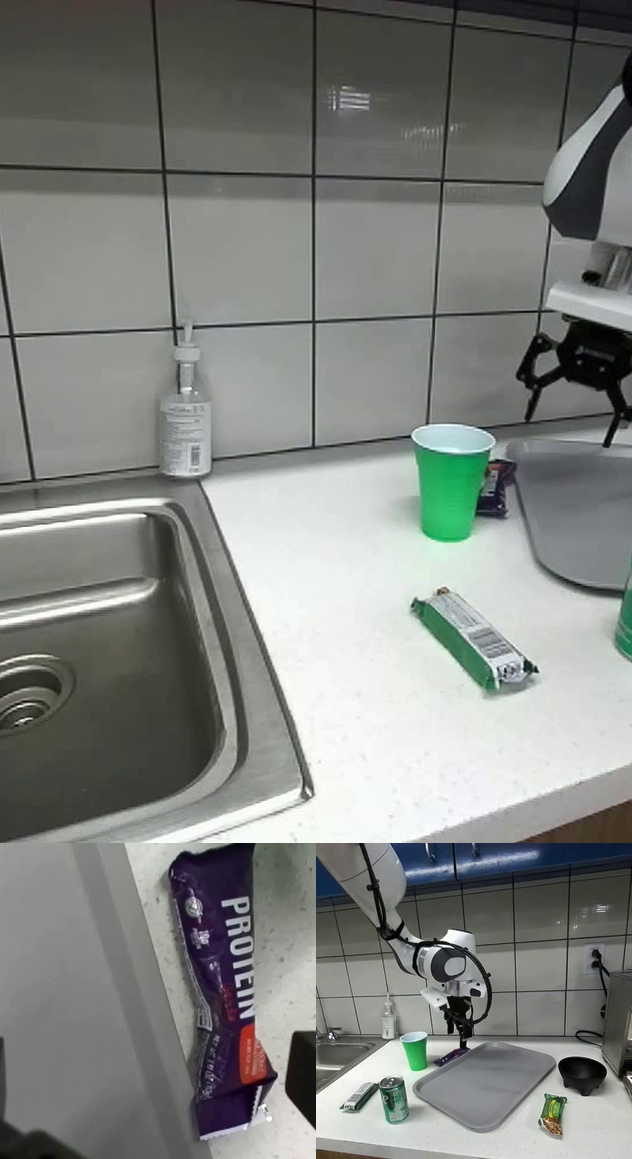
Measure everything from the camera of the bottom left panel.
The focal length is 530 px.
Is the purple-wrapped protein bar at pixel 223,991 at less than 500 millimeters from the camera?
Yep
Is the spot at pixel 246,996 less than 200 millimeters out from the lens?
Nope
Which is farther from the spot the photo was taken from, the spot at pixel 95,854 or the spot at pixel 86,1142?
The spot at pixel 86,1142
